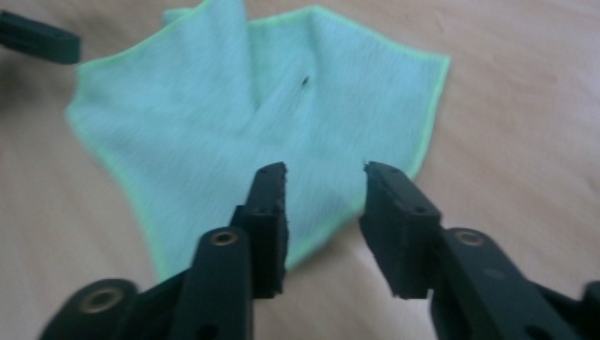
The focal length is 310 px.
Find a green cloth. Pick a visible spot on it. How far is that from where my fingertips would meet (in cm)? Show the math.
Where the fingertips would meet: at (323, 187), depth ≈ 11.2 cm
Green cloth: at (237, 95), depth ≈ 21.2 cm
Ahead = object depth − fingertip depth = 21.2 − 11.2 = 10.0 cm
Right of the fingertips ≈ -5.2 cm
Down from the fingertips ≈ -5.8 cm
Total distance = √(ahead² + right² + down²) = √(10.0² + (-5.2)² + (-5.8)²) = 12.7 cm
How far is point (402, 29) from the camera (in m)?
0.22
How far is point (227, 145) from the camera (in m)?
0.20
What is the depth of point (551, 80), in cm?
18.3
